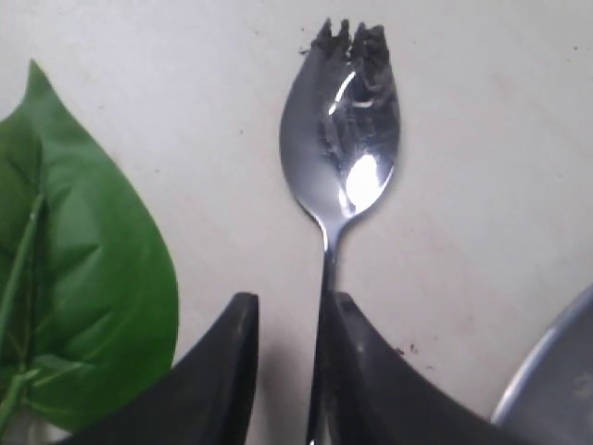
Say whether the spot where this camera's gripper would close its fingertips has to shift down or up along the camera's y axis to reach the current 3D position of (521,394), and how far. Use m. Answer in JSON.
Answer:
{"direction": "down", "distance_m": 0.023}

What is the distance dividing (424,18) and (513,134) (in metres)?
0.052

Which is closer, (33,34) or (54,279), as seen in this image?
(54,279)

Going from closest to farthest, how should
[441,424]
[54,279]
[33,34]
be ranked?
[441,424] → [54,279] → [33,34]

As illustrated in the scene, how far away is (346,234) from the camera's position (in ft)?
0.492

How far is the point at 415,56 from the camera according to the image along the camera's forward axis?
0.163 m

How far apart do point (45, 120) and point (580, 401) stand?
0.609 ft

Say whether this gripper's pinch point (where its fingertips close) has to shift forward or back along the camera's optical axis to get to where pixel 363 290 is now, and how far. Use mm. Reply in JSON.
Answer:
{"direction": "forward", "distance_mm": 27}

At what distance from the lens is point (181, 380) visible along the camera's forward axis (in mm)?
76

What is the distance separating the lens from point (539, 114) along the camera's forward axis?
0.538 ft

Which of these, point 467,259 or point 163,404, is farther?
point 467,259

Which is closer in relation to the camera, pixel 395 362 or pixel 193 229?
pixel 395 362

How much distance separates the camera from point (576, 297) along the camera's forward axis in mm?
152

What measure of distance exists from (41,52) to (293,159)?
89 mm

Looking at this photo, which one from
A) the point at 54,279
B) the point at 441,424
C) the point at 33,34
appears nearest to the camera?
the point at 441,424

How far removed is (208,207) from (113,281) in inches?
1.39

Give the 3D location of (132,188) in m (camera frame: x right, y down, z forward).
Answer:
(-0.051, -0.004, 0.145)

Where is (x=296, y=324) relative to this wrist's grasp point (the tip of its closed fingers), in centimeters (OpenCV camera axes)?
(0.1, 0.6, 2.4)

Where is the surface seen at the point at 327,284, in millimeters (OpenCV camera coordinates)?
(10, 26, 145)

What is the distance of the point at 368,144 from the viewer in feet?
0.496

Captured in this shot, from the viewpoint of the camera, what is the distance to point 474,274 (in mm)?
152

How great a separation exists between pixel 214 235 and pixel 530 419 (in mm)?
108

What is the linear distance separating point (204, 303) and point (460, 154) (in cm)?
9.9

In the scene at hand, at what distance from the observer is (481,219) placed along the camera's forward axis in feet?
0.510

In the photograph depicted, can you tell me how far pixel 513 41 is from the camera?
0.168 m

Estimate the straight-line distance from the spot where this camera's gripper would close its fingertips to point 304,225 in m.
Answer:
0.038

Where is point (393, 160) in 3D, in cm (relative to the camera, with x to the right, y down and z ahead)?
(3.3, -1.4, 15.2)
